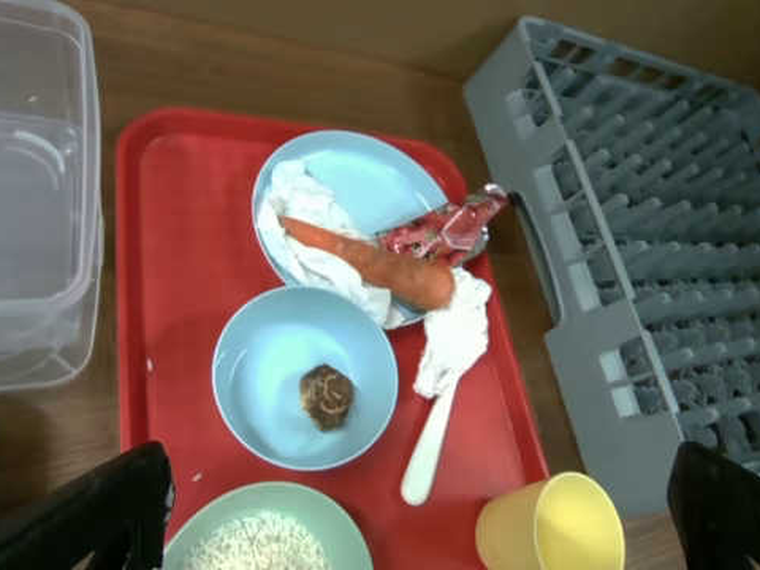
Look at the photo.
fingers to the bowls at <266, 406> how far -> 27.4 centimeters
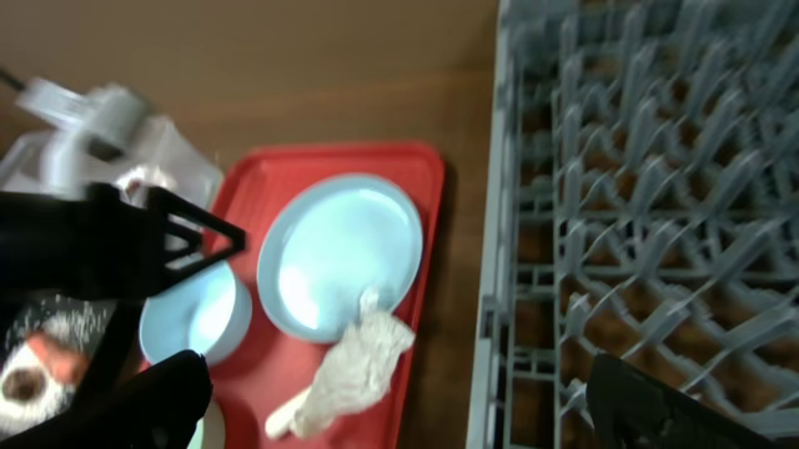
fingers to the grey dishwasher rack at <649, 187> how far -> 28.5 centimeters
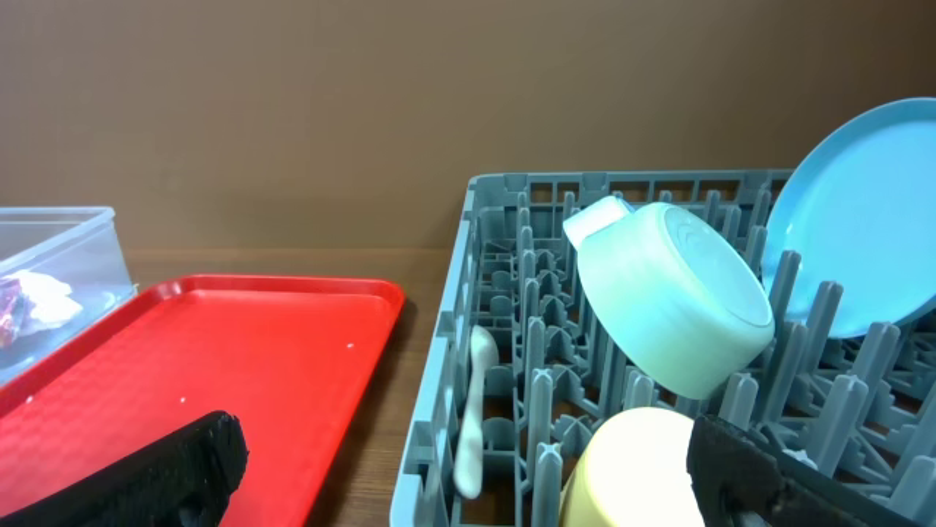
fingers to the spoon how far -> 22.7 centimeters
